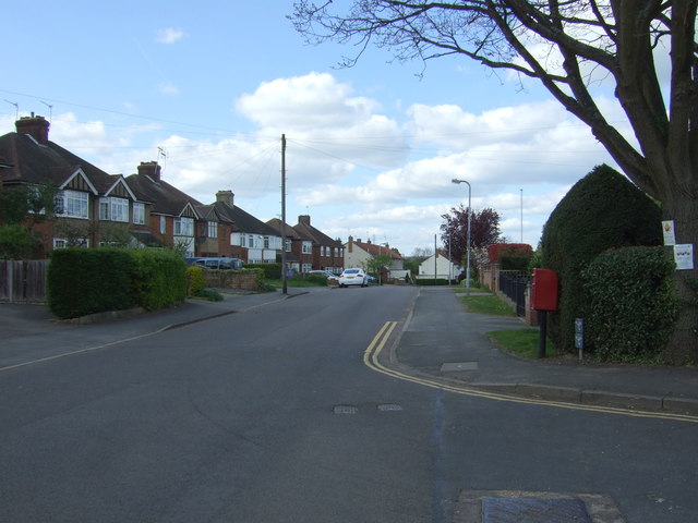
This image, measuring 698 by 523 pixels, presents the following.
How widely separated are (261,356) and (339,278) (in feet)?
130

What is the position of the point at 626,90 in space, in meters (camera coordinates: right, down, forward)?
(4.50, -2.77, 9.88)

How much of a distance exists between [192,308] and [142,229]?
76.6 feet

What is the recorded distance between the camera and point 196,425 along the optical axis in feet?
22.6

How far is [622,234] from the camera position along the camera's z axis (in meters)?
10.8

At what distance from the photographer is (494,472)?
17.5 feet

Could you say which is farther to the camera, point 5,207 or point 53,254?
point 5,207

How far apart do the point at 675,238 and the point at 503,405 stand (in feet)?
14.6

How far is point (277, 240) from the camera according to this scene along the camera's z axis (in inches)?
3002

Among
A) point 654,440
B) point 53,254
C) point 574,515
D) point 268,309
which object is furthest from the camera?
point 268,309

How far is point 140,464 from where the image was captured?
5.51 meters

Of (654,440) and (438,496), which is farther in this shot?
(654,440)

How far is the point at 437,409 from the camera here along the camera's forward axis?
7.84 metres

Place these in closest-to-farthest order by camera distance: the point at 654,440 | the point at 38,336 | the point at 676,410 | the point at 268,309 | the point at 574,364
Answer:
the point at 654,440 → the point at 676,410 → the point at 574,364 → the point at 38,336 → the point at 268,309

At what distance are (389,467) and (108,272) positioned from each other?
52.9 feet

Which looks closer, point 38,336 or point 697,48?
point 697,48

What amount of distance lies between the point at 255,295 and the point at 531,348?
23299mm

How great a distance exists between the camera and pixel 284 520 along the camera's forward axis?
4312 millimetres

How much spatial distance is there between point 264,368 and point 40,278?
14.2m

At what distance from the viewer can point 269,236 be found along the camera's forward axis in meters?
74.3

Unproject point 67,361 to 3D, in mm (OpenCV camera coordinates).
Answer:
(-5487, 1942, 11859)

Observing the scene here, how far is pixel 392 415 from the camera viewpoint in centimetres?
750

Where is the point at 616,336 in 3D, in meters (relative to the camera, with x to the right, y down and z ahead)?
(4.55, 1.27, 10.35)
